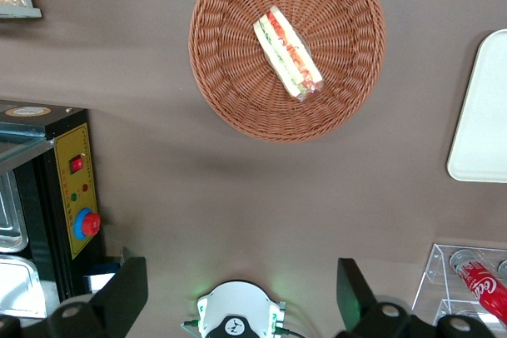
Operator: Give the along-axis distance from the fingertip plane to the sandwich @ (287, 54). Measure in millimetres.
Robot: 314 millimetres
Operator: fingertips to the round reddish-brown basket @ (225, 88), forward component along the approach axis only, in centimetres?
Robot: 39.6 centimetres
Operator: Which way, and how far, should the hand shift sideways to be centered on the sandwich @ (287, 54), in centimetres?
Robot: right by 4.0 centimetres
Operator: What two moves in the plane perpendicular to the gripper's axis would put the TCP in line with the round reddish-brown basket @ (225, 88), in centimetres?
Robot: left by 5.8 centimetres; up by 10.6 centimetres
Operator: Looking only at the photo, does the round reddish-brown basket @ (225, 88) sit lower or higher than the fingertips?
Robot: higher
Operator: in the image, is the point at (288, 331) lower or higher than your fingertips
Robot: lower
